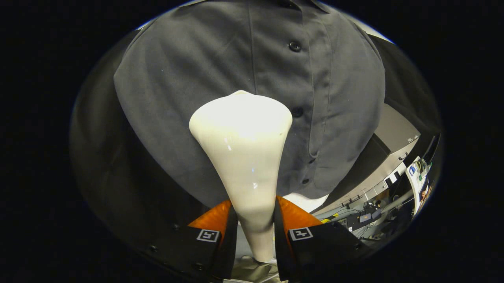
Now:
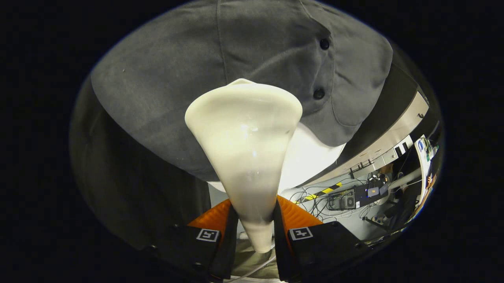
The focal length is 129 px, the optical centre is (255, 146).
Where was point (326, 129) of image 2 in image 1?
[310, 192]
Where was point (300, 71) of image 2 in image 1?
[296, 176]
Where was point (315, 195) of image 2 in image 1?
hidden
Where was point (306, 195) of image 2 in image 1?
hidden
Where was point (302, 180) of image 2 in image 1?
hidden
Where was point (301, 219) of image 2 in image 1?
on the gripper
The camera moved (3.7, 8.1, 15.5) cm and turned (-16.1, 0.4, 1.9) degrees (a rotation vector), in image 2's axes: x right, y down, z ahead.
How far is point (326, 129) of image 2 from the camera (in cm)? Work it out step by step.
Match in image 1: (310, 192)
Lens distortion: too large to triangulate
Depth by eye ≈ 18.8 cm
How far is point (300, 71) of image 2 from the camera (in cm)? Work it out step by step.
Match in image 1: (296, 176)
Lens distortion: too large to triangulate
Depth by eye ≈ 10.2 cm
